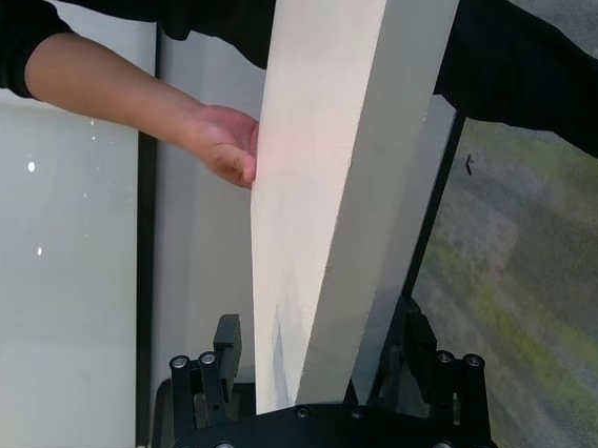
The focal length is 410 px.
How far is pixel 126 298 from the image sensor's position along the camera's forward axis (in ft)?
4.73

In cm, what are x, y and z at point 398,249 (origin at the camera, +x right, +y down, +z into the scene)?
(38.6, 10.0, 160.8)

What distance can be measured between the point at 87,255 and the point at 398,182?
4.673 ft

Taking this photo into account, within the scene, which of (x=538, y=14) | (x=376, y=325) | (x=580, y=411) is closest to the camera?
(x=580, y=411)

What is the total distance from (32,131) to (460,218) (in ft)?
4.44

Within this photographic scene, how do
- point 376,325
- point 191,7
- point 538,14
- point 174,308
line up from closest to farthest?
1. point 191,7
2. point 538,14
3. point 174,308
4. point 376,325

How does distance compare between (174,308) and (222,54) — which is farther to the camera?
(174,308)

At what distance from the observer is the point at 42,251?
1.31m

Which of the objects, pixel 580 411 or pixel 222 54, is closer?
pixel 580 411

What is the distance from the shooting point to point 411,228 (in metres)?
1.58

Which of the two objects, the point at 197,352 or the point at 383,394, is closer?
the point at 197,352

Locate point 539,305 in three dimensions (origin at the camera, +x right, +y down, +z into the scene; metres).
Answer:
(0.608, 0.206, 1.041)

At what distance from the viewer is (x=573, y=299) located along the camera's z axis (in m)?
0.95

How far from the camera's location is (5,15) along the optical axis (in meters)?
0.47

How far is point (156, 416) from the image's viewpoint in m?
1.61

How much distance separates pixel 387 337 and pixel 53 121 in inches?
57.58

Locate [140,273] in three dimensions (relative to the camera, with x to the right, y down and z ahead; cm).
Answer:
(-53.9, 17.0, 140.0)

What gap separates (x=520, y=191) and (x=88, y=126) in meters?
1.24

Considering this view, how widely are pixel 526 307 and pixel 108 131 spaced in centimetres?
126.8

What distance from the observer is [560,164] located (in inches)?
39.79

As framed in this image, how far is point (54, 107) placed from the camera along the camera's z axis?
115.9 centimetres

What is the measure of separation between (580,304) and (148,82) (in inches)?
39.05

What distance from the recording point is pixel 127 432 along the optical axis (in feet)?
5.58
